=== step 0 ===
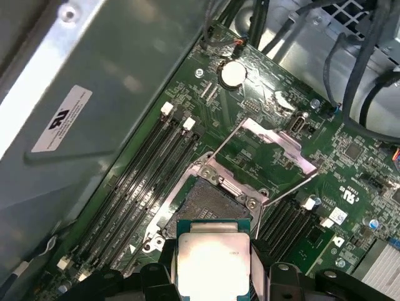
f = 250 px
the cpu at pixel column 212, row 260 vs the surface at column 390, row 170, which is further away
the surface at column 390, row 170
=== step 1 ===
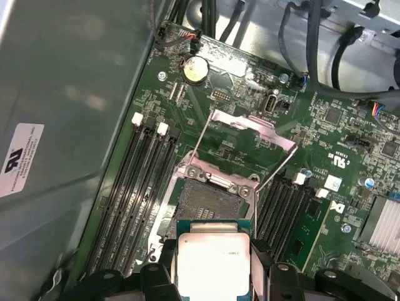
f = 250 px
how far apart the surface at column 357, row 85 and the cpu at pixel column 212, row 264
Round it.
roughly 20 cm
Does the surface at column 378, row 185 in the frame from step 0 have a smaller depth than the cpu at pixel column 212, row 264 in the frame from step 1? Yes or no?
no
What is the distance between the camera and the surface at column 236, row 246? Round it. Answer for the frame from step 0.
roughly 15 cm
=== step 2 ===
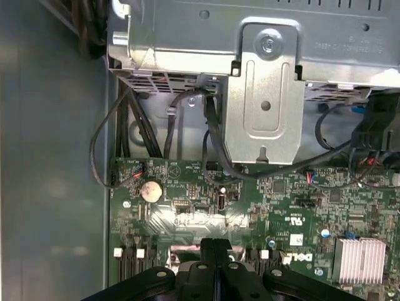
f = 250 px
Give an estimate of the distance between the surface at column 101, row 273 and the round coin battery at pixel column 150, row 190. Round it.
roughly 9 cm
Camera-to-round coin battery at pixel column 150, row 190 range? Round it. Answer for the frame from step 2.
roughly 23 cm
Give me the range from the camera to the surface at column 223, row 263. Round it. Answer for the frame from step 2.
roughly 12 cm
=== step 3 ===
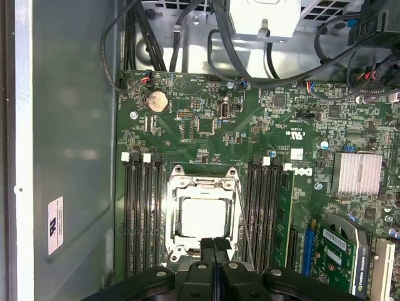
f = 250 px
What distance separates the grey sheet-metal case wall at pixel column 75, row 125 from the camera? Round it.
roughly 17 cm
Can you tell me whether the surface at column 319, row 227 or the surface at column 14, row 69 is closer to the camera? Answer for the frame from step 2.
the surface at column 14, row 69
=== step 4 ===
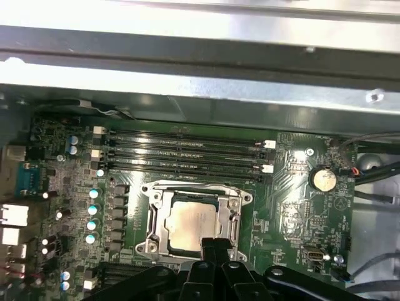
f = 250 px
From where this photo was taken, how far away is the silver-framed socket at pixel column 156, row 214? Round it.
roughly 23 cm
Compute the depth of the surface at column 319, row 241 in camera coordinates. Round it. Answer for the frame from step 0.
roughly 19 cm
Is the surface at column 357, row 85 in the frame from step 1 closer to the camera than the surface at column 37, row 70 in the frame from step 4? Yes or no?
no
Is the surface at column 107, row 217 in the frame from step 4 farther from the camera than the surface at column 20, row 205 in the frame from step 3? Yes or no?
yes
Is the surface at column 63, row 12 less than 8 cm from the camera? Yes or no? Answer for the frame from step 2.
no
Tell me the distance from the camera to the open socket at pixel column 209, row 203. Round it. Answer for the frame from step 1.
roughly 21 cm
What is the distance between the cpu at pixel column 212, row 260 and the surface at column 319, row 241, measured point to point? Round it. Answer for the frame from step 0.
roughly 10 cm
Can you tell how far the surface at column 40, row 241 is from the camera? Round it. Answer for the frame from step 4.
roughly 23 cm
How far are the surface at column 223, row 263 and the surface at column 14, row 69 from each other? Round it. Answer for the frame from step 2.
roughly 13 cm
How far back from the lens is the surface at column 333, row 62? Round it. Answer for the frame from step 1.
roughly 21 cm
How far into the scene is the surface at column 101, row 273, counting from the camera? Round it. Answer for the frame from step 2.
roughly 23 cm
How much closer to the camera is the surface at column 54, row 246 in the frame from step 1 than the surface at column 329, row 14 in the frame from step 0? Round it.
4 cm
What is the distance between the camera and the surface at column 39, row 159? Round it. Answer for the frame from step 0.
roughly 10 cm
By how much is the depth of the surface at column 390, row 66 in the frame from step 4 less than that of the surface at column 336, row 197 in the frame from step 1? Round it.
14 cm
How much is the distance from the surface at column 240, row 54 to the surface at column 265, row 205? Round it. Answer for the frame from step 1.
roughly 13 cm
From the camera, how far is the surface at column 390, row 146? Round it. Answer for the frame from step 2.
roughly 17 cm
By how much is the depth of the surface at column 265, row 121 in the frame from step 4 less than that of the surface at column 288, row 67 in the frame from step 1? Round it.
3 cm
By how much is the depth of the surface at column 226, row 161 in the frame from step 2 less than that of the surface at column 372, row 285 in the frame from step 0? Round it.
4 cm
